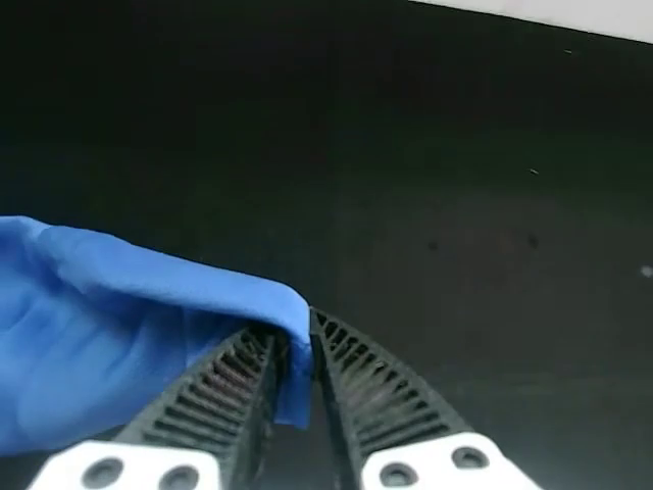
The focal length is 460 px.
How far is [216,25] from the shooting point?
357 millimetres

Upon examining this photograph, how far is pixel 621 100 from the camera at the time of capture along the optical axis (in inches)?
15.86

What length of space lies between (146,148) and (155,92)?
4.6 centimetres

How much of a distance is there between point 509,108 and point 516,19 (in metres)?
0.10

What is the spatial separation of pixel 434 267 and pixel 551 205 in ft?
0.37

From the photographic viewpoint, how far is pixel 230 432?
0.09m

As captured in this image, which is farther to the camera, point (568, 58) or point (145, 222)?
point (568, 58)

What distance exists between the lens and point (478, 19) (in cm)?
40.7

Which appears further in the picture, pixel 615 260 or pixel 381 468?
pixel 615 260

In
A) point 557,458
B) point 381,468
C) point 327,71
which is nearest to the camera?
point 381,468

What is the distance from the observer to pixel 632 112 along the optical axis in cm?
40.0

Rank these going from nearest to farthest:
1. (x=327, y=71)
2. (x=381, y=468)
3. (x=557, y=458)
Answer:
1. (x=381, y=468)
2. (x=557, y=458)
3. (x=327, y=71)

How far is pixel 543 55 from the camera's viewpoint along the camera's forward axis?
40.5 centimetres

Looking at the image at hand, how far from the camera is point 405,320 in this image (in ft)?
0.99

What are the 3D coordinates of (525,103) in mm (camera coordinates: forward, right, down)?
(383, 168, -110)

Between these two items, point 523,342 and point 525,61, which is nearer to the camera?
point 523,342

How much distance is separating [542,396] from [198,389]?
273 mm

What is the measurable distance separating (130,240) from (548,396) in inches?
11.13

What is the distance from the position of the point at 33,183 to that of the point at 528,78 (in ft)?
1.25

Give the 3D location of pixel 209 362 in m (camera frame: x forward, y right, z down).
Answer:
(0.103, -0.025, 0.028)

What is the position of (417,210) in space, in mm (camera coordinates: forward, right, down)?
(331, 69, -19)

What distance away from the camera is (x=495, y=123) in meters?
0.37

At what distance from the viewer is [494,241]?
0.33 meters
